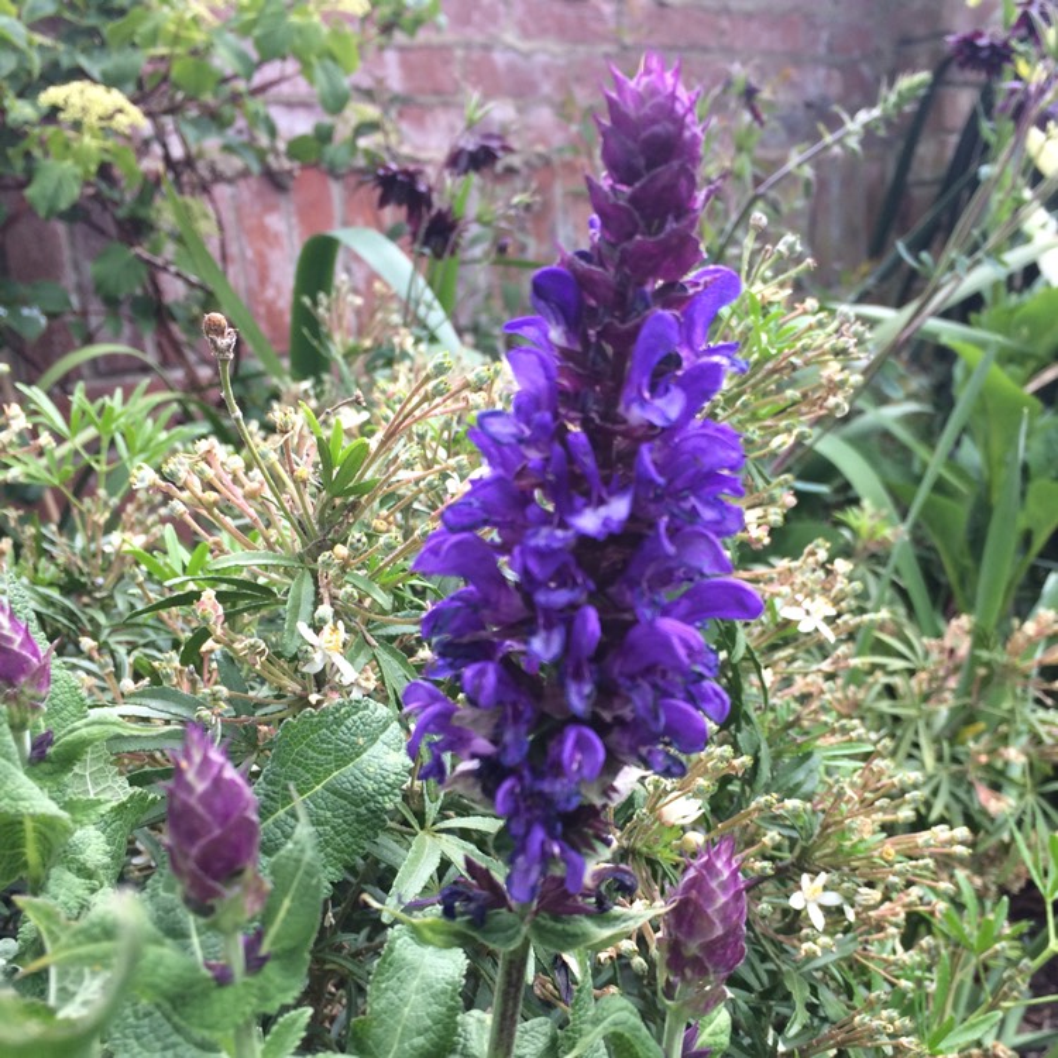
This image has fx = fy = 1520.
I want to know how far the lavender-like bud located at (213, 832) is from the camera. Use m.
about 0.195 m
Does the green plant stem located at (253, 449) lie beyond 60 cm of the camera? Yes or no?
no
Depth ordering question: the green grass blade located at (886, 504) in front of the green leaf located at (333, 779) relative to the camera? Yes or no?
no
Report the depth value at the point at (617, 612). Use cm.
about 21.6 cm
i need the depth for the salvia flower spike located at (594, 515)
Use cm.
about 20.6 cm
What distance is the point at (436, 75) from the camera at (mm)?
about 621 mm
